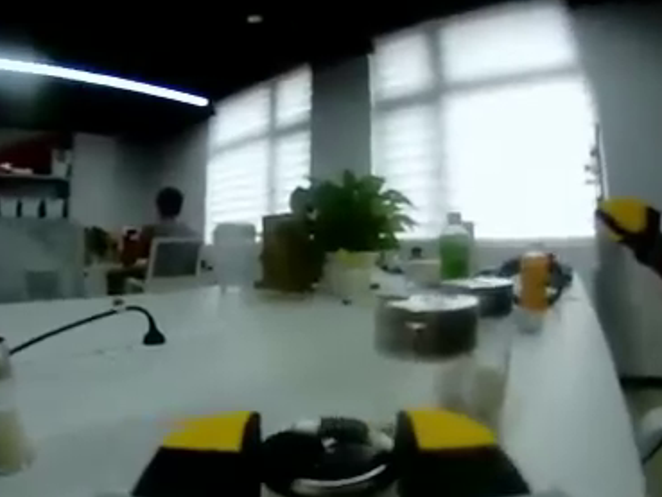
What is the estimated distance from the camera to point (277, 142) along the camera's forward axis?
367.7cm

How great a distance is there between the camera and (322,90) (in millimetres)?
3293

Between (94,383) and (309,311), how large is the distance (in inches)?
21.37

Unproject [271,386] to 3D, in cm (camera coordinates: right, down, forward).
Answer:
(-6.3, 14.7, 37.6)

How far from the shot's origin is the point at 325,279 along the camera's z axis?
1.060 meters

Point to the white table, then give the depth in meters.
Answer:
(194, 361), 0.449 meters

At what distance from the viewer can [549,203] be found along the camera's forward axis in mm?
2095

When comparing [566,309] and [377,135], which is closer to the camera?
[566,309]

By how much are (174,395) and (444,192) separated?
2.514 meters

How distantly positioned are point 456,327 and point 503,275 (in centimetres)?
78.9

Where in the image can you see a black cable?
(155, 336)

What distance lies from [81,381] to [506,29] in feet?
9.816

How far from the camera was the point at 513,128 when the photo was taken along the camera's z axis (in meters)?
2.231

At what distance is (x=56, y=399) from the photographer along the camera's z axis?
0.895 feet

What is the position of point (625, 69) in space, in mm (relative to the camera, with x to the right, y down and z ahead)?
(1926, -1171, 1662)

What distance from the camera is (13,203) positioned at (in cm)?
340.7

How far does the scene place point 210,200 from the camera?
4.397 metres

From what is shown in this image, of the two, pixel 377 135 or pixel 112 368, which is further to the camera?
pixel 377 135

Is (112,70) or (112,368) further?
(112,70)
